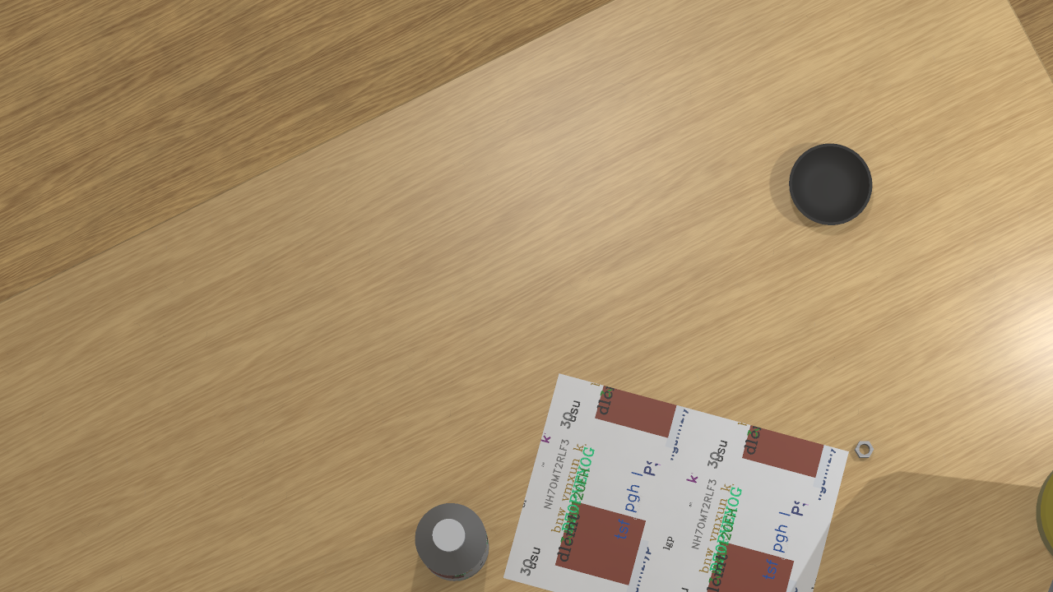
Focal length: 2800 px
- I'd like the distance from the camera to the bowl at pixel column 830, row 184. (in metres) Leave out the unit.
= 2.81
- In this picture, how far from the camera is the bottle at pixel column 452, row 542 in metres? Leave out the unit.
= 2.58
- the depth at the nut at pixel column 864, row 443 in metres? Leave out the unit.
= 2.76
- distance camera the surface at column 659, row 436
(in metres) Leave out the unit.
= 2.77
- Depth of the surface at column 534, row 480 from the viewer in metres? Leave out the unit.
= 2.77
- Using depth, how far is the bottle at pixel column 452, row 542 from the bowl at pixel column 830, row 184 in metres? Leave out the unit.
= 0.55
- Estimate the camera's range to the surface at column 605, row 410. (in metres) Leave out the unit.
= 2.78
